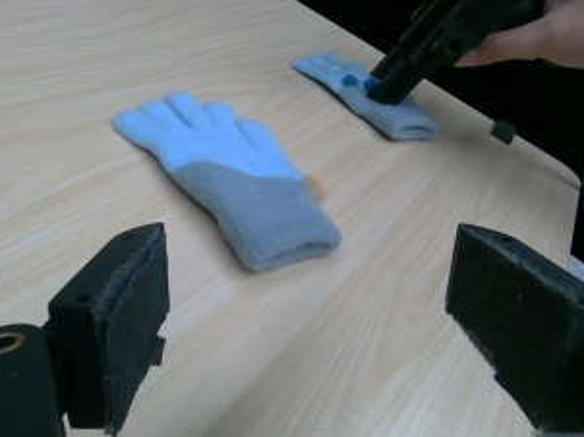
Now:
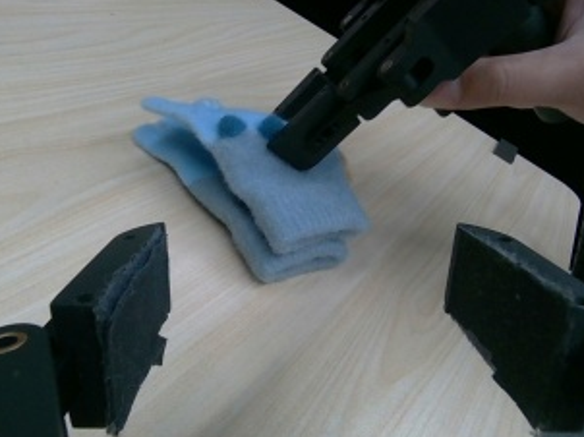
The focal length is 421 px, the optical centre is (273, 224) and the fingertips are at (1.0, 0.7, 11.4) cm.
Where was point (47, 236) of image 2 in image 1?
[20, 230]
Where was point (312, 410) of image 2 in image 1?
[304, 407]
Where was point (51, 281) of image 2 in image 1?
[25, 277]
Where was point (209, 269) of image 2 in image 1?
[196, 259]
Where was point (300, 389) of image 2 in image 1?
[292, 384]
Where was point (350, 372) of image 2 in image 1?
[345, 364]
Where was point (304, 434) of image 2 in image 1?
[296, 431]
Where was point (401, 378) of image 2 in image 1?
[398, 369]
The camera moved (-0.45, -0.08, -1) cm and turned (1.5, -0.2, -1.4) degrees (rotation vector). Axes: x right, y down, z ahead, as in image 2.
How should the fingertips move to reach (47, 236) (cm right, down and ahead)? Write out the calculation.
Same point in image 1: (20, 230)
Lens distortion: small
Corrected for the turn = (20, 230) rotated by (-1.5, 0.2, 1.4) degrees = (22, 235)
Parallax in x = 22 - 47 = -25 px
Pixels from centre = 22 - 273 = -251 px
Depth = (focal length * move right - pixels from centre * move ahead) / parallax = (421 * (-0.45) - (-251) * (-1)) / (-25) = (-189.45 - 251) / (-25) = -440.45 / (-25) = 17.6 cm
Right of the camera = (x - centre x) * depth / focal length = (47 - 273) * 17.6 / 421 = -9.4 cm
Down from the camera = (y - centre y) * depth / focal length = (236 - 224) * 17.6 / 421 = 0.5 cm
From the fingertips = (right, down, depth) - fingertips = (-9.4, 0.5, 17.6) - (1.0, 0.7, 11.4) = (-10.4, -0.2, 6.2) cm
Between the fingers? no
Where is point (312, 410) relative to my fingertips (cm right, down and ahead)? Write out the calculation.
Same point in image 1: (304, 407)
Lens distortion: small, but the parallax is too slight for a reliable depth
Depth by eye ~ 16.1 cm
Right of the camera = (x - centre x) * depth / focal length = (312 - 273) * 16.1 / 421 = 1.5 cm
Down from the camera = (y - centre y) * depth / focal length = (410 - 224) * 16.1 / 421 = 7.1 cm
From the fingertips = (right, down, depth) - fingertips = (1.5, 7.1, 16.1) - (1.0, 0.7, 11.4) = (0.5, 6.4, 4.7) cm
Between the fingers? no
